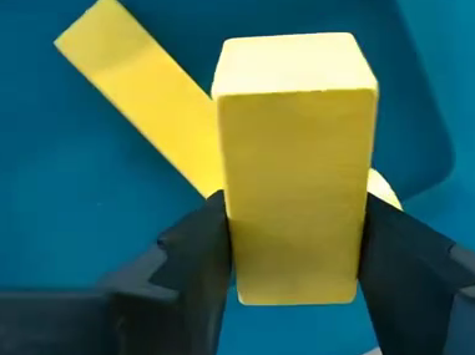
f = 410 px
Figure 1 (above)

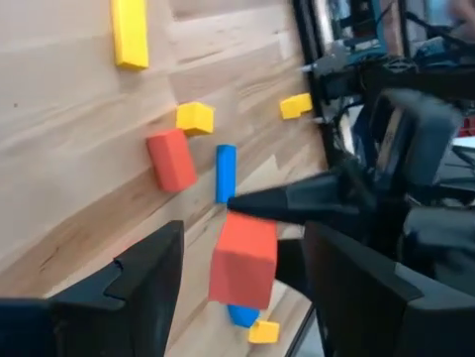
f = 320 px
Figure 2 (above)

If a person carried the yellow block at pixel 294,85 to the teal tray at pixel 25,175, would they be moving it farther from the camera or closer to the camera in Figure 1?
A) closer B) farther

B

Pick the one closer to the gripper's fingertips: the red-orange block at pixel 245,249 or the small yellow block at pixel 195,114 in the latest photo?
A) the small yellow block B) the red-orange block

B

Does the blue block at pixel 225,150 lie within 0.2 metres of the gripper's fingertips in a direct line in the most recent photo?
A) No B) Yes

A

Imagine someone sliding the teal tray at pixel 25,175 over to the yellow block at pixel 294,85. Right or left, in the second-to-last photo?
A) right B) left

A

